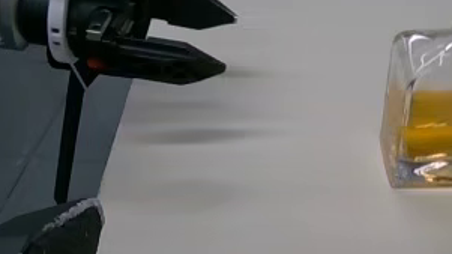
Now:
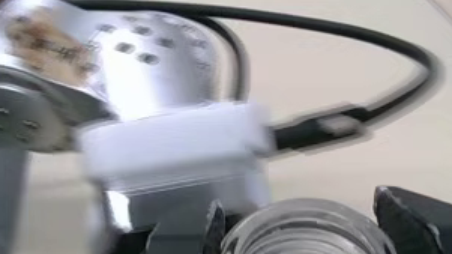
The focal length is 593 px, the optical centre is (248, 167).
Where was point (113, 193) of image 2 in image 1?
moved
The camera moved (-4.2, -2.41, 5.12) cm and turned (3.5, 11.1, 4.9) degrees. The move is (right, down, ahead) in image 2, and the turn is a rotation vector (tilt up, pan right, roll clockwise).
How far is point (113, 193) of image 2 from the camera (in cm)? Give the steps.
Same point in image 1: it moved, so can't triangulate
Depth by eye ≈ 15.5 cm
